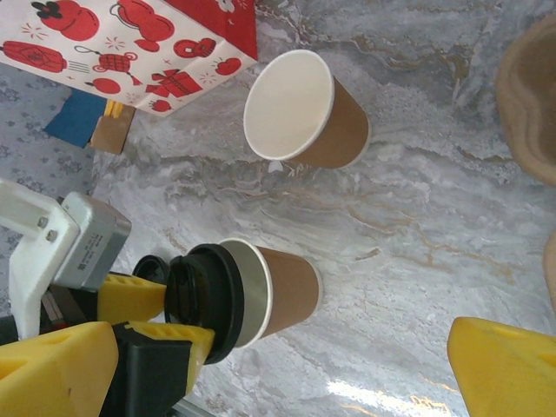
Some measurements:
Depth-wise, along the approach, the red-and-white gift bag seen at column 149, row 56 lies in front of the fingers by 14.7 inches.
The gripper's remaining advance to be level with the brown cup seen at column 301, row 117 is 10.1 inches.
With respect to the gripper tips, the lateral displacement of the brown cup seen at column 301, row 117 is 0.8 inches to the right.
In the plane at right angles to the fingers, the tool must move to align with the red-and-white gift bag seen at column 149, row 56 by 6.1 inches to the left and 2.6 inches up.
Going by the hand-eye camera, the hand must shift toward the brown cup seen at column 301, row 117 up.
